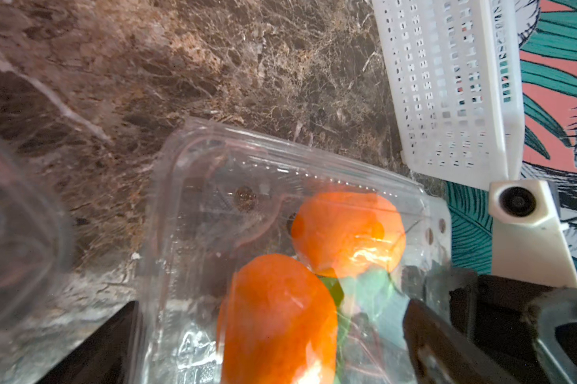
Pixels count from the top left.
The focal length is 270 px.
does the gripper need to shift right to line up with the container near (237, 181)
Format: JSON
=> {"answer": false}
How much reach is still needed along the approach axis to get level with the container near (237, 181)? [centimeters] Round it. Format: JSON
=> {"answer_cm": 8}
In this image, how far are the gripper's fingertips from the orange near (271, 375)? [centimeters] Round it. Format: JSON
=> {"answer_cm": 2}
